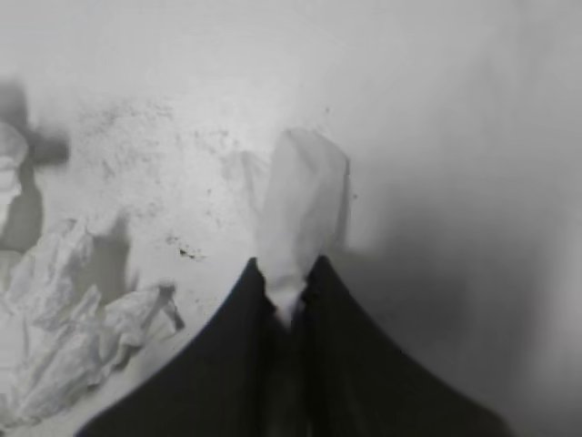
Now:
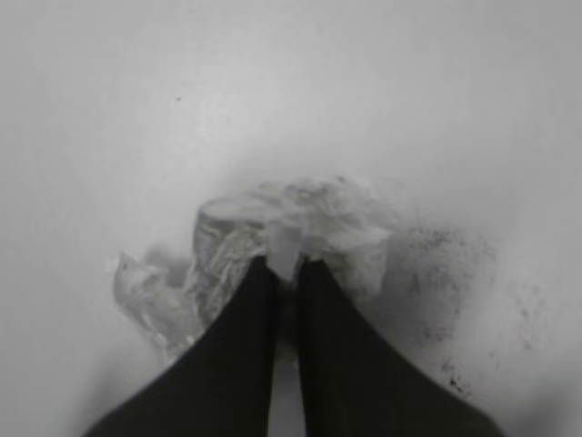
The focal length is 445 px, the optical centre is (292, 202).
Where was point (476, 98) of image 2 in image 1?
out of view
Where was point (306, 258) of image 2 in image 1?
moved
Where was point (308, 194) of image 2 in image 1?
out of view
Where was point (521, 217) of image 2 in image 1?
[179, 65]
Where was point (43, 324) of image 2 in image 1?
out of view
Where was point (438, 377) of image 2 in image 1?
[167, 251]
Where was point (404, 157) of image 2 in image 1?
[43, 50]
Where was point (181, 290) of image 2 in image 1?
out of view
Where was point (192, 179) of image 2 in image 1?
out of view
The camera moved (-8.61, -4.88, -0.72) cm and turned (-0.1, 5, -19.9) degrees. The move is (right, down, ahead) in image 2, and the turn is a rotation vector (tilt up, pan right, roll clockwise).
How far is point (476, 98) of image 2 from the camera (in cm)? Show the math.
In image 1: out of view, so can't triangulate
Estimated depth ≈ 11.7 cm
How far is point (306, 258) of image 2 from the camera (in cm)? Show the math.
In image 1: it moved, so can't triangulate
Estimated depth ≈ 11.5 cm
